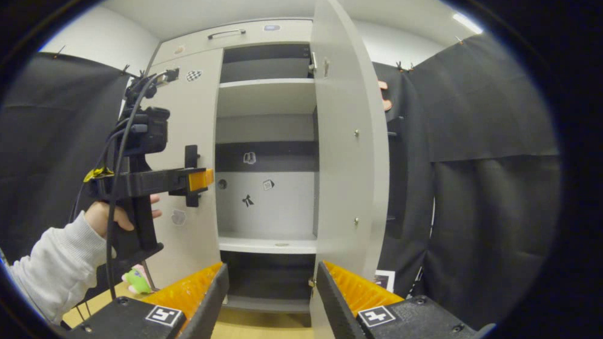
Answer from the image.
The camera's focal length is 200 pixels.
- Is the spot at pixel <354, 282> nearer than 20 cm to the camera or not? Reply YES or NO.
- YES
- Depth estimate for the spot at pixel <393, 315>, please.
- 5.4 cm or so.
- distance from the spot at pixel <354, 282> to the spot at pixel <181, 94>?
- My estimate is 37.7 cm.
